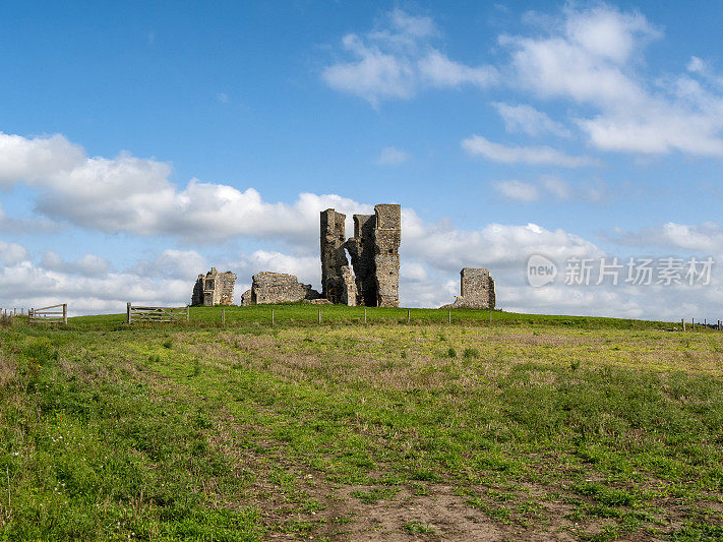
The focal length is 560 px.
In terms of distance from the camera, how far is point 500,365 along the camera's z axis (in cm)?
2047

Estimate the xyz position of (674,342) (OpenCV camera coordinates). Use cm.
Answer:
(1890, 431, 3415)

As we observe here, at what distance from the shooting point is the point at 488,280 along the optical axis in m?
71.7

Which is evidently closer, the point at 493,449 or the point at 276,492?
the point at 276,492

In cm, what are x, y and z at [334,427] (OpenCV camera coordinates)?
(-60, 341, 1207)

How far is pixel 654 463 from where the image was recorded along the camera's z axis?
10.1 meters

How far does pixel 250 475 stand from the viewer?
893 centimetres

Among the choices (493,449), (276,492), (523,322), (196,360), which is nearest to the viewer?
(276,492)

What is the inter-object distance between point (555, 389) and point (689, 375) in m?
6.27

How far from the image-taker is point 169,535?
685cm

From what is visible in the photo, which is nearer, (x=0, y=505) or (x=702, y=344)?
(x=0, y=505)

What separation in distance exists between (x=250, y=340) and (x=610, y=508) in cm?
2335

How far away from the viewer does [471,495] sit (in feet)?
27.7

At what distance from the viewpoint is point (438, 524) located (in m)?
7.30

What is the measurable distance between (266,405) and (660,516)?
9292 mm

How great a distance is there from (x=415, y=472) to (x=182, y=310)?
3877 cm

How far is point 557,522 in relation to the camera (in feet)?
24.6

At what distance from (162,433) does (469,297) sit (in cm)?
6248

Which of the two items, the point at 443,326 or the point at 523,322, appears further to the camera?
the point at 523,322

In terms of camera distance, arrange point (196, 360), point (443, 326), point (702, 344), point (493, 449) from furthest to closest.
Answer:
point (443, 326), point (702, 344), point (196, 360), point (493, 449)

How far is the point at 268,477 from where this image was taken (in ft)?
29.6

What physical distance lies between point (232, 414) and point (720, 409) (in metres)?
11.6

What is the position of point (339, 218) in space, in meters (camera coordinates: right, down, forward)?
(-2.88, -6.71, 70.89)
